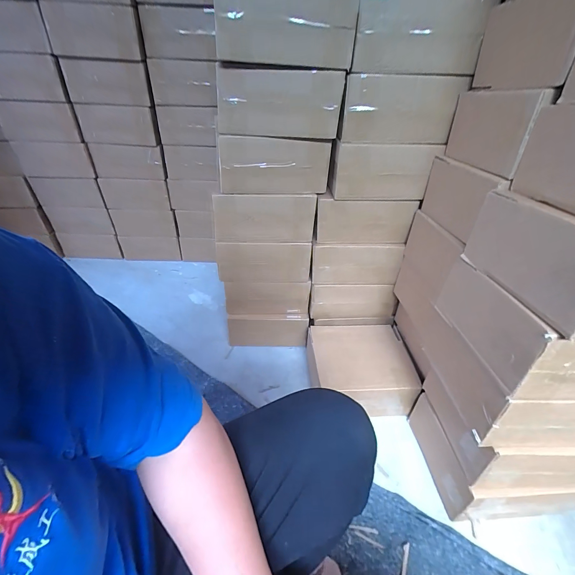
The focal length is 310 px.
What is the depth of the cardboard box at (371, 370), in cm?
87.4
